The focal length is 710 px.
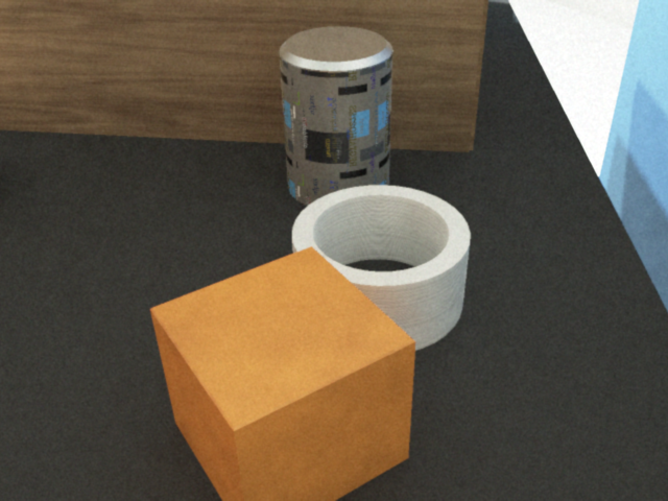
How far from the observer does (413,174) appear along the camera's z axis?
21.33 inches

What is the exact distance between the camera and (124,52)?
0.560m

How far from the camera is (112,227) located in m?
0.492

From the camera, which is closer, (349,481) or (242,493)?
(242,493)

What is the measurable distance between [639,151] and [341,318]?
933 millimetres

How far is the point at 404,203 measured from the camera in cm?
42.6

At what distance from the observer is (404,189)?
0.432 metres

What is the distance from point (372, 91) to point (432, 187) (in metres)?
0.105

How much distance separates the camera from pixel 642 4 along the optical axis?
3.539 feet

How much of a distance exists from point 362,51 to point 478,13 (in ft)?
0.361

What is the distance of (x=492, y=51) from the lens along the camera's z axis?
74.8 centimetres

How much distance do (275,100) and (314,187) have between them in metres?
0.115

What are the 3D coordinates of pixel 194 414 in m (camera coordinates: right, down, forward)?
(-0.059, 0.069, 0.301)

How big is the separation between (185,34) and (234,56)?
4.0 cm

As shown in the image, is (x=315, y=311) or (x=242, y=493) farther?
(x=315, y=311)

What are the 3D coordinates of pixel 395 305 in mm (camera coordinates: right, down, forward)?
(31, 28, 364)

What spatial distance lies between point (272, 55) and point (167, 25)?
8.3cm

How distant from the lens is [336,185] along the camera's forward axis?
482 millimetres

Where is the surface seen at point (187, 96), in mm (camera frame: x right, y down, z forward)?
(-118, -124, 575)

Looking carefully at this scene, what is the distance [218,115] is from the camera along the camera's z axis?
1.906 ft
